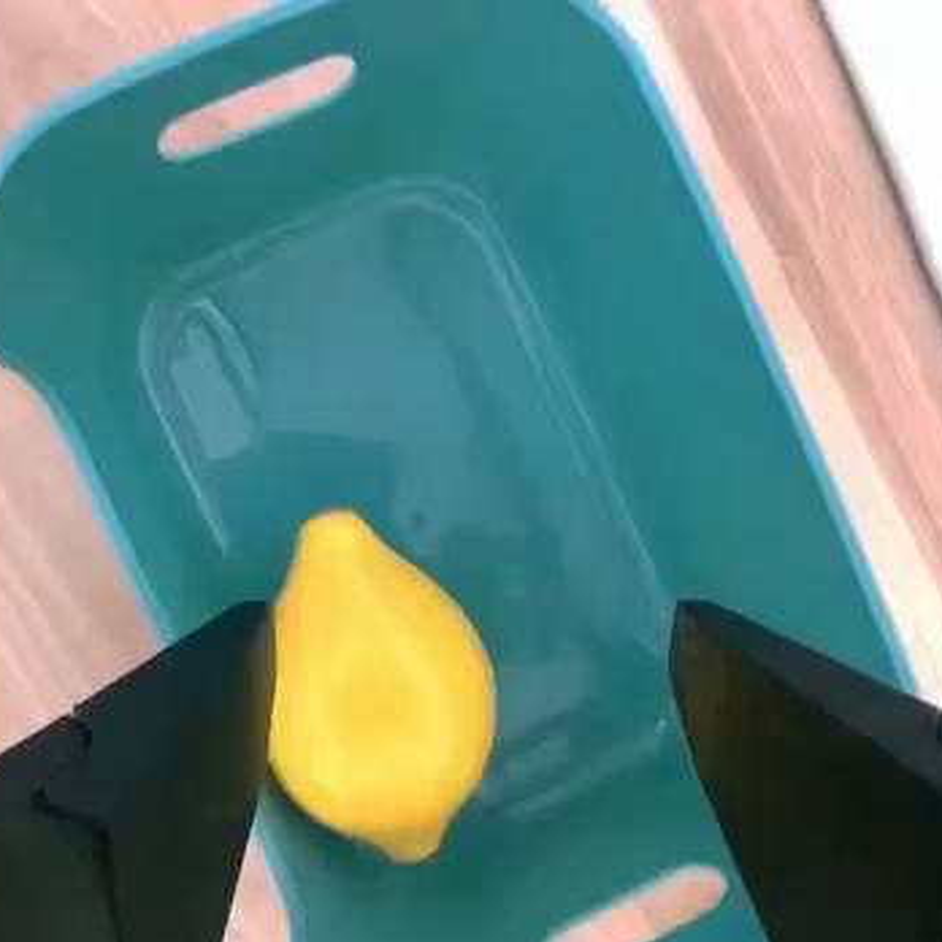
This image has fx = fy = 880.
Would a straight-line move of 2 inches from the gripper's fingertips be enough to reach the yellow toy lemon at pixel (385,699)? Reply YES or NO.
YES
Which side should the gripper move toward to decrease its distance from the teal tupperware at pixel (391,312)?
left
Hey, if I want the gripper to keep clear of the teal tupperware at pixel (391,312), should it head down or up in the picture?
down
